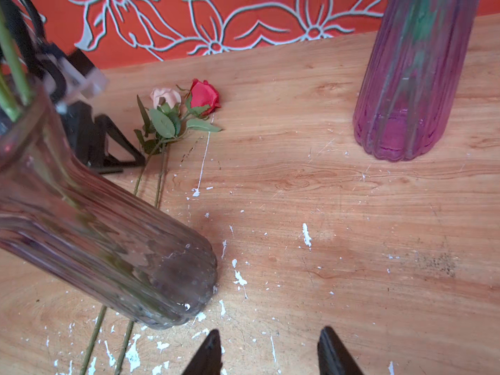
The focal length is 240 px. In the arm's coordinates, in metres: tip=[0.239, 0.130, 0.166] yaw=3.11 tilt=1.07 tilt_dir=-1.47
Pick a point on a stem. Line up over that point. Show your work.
Stem: pixel (24, 87)
Going straight down, the gripper lands at: (309, 357)
Offset right in the picture ≈ -0.103 m
Offset up in the picture ≈ 0.097 m
Picture right, in the arm's axes = (cos(yaw), sin(yaw)) = (cos(3.11), sin(3.11)) = (-1.000, 0.032)
Picture up, in the arm's axes = (-sin(yaw), cos(yaw)) = (-0.032, -1.000)
Move = offset right * picture right + offset up * picture up = -0.103 * (-1.000, 0.032) + 0.097 * (-0.032, -1.000) = (0.100, -0.100) m
Goal = tip + move = (0.239, 0.130) + (0.100, -0.100) = (0.339, 0.030) m
Length of the move = sqrt(0.100^2 + (-0.100)^2) = 0.141 m
Lined up already (within 0.02 m)? 0.141 >= 0.02, so no
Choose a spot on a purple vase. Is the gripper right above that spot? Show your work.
Purple vase: pixel (410, 84)
Going straight down, the gripper lands at: (309, 357)
Offset right in the picture ≈ 0.129 m
Offset up in the picture ≈ 0.209 m
Picture right, in the arm's axes = (cos(yaw), sin(yaw)) = (cos(3.11), sin(3.11)) = (-1.000, 0.032)
Picture up, in the arm's axes = (-sin(yaw), cos(yaw)) = (-0.032, -1.000)
Move = offset right * picture right + offset up * picture up = 0.129 * (-1.000, 0.032) + 0.209 * (-0.032, -1.000) = (-0.136, -0.205) m
Goal = tip + move = (0.239, 0.130) + (-0.136, -0.205) = (0.103, -0.075) m
Length of the move = sqrt((-0.136)^2 + (-0.205)^2) = 0.246 m
Lined up (within 0.02 m)? 0.246 >= 0.02, so no
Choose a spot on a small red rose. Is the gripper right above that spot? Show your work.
Small red rose: pixel (205, 94)
Going straight down, the gripper lands at: (309, 357)
Offset right in the picture ≈ -0.136 m
Offset up in the picture ≈ 0.362 m
Picture right, in the arm's axes = (cos(yaw), sin(yaw)) = (cos(3.11), sin(3.11)) = (-1.000, 0.032)
Picture up, in the arm's axes = (-sin(yaw), cos(yaw)) = (-0.032, -1.000)
Move = offset right * picture right + offset up * picture up = -0.136 * (-1.000, 0.032) + 0.362 * (-0.032, -1.000) = (0.124, -0.366) m
Goal = tip + move = (0.239, 0.130) + (0.124, -0.366) = (0.363, -0.236) m
Length of the move = sqrt(0.124^2 + (-0.366)^2) = 0.386 m
Lined up (within 0.02 m)? 0.386 >= 0.02, so no
